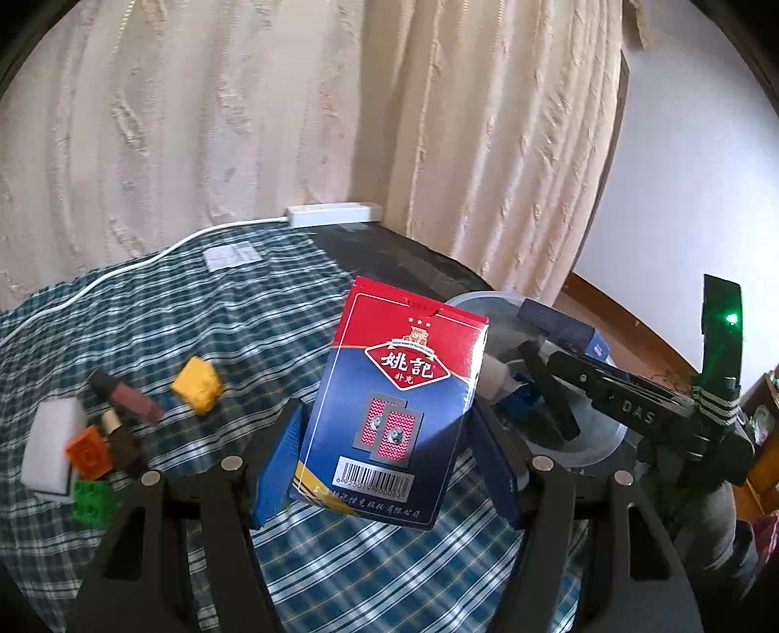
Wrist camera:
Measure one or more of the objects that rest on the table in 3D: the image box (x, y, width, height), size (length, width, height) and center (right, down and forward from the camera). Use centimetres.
yellow block: [171, 356, 52, 59], [3.2, 2.5, 3.3], [-14.4, 5.5, 18.7] cm

